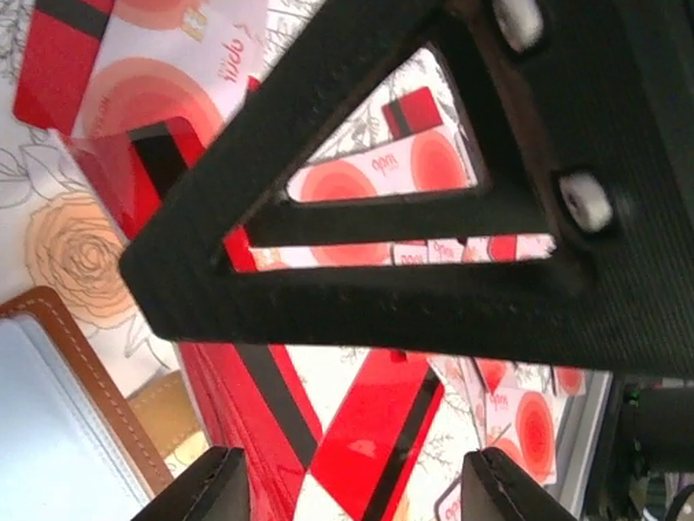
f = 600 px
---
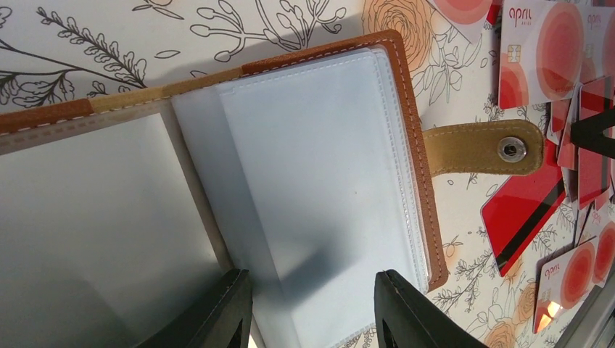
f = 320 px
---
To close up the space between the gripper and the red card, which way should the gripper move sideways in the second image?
Right
